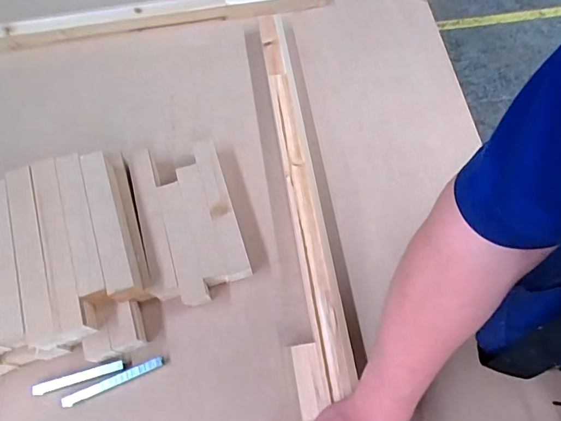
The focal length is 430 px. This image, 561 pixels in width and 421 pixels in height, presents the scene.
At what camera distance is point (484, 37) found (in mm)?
1647

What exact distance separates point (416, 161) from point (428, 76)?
0.16 meters

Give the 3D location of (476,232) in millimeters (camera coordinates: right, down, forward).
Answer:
(125, 14, 272)

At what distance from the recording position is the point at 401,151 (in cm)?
63.7

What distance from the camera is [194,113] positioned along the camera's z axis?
2.224ft

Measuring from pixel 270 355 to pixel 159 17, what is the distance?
58.8 centimetres

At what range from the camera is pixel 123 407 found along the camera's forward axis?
49.7 cm

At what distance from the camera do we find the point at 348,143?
24.89 inches

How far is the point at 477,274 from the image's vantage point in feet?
0.95

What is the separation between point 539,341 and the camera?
376mm

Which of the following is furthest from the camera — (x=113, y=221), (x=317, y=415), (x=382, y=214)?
(x=382, y=214)

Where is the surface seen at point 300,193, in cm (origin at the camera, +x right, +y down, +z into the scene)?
(2.7, -2.3, 57.7)

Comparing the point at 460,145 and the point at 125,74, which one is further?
the point at 125,74

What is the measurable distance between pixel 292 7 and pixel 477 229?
60.6 centimetres

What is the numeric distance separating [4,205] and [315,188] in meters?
0.39

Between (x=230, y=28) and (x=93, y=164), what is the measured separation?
0.36 m

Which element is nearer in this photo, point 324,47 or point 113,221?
point 113,221

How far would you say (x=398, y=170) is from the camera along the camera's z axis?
2.049 ft

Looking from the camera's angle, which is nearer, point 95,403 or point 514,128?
point 514,128

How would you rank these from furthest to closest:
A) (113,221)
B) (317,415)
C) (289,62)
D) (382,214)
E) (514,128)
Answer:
(289,62) → (382,214) → (113,221) → (317,415) → (514,128)

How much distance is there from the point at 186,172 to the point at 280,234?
15.4cm

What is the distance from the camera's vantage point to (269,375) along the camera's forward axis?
51.0 cm

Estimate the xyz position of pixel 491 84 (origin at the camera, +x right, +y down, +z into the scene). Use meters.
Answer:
(0.770, -0.461, 1.557)
